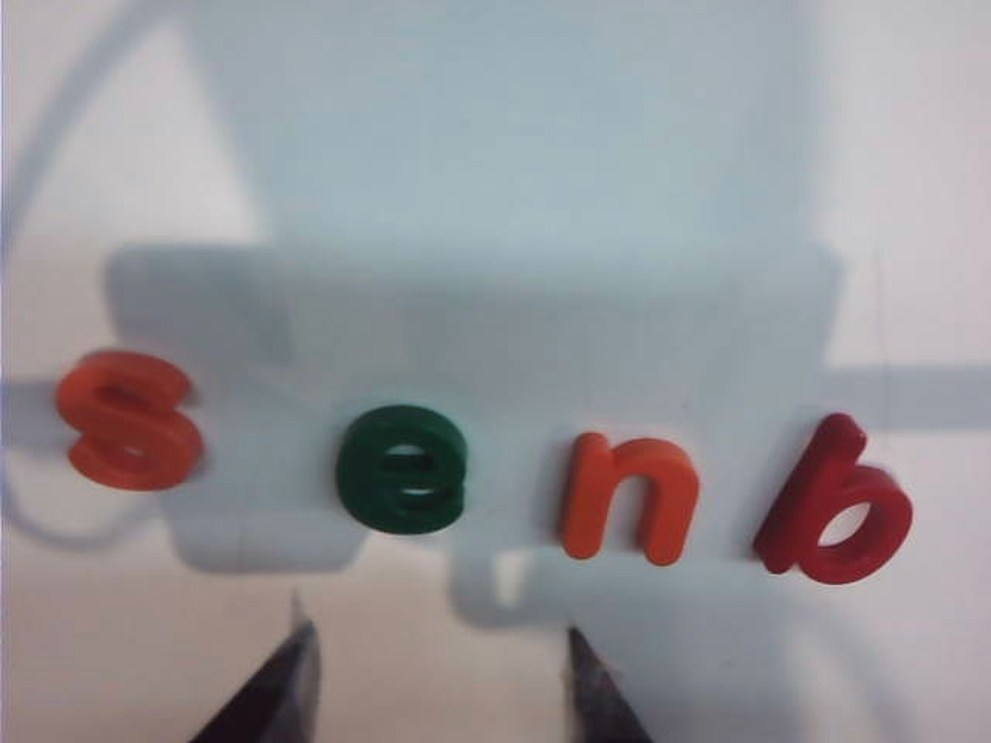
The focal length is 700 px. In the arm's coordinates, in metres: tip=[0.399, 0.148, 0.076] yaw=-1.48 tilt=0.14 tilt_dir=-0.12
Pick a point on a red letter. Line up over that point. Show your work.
Red letter: at (827, 483)
Going straight down, the gripper lands at: (451, 510)
Offset right in the image ≈ 0.066 m
Offset up in the image ≈ 0.005 m
Image right, in the arm's axes = (cos(yaw), sin(yaw)) = (cos(-1.48), sin(-1.48)) = (0.091, -0.996)
Image up, in the arm's axes = (-sin(yaw), cos(yaw)) = (0.996, 0.091)
Move = offset right · image right + offset up · image up = 0.066 · (0.091, -0.996) + 0.005 · (0.996, 0.091) = (0.011, -0.065) m
Goal = tip + move = (0.399, 0.148) + (0.011, -0.065) = (0.410, 0.083) m
Length of the move = √(0.011² + (-0.065)²) = 0.066 m
Already lined up (within 0.02 m)? 0.066 ≥ 0.02, so no
